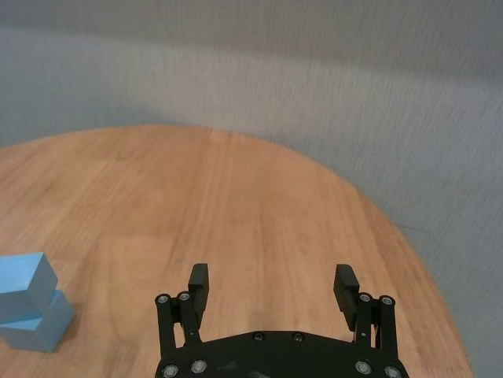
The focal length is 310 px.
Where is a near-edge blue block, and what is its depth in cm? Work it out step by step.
Location: (28, 279)
Endpoints: (28, 254), (28, 318)
Size in pixels = 318 - 254 = 64 px
Physical size ≈ 4.0 cm
Distance = focal length · physical size / size in pixels = 310 · 4.0 / 64 = 19.4 cm
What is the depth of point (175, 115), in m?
0.500
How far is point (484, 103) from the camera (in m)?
0.361
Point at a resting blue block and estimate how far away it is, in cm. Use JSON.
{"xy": [39, 335], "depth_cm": 19.8}
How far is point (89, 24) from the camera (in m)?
0.453
